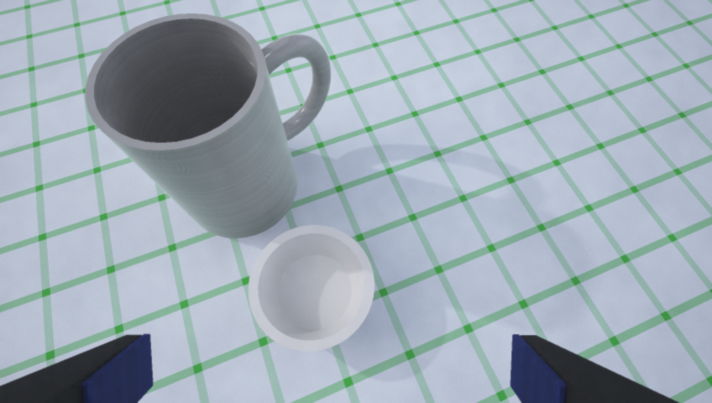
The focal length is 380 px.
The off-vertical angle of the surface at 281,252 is 21°.
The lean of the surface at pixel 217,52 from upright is 0°.
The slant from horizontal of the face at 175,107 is 90°.
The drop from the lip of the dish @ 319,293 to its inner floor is 0.016m.
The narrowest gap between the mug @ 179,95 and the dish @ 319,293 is 0.016m.
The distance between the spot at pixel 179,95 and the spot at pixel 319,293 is 0.119m.
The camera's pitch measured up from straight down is 24°.
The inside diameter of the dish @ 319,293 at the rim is 0.050m.
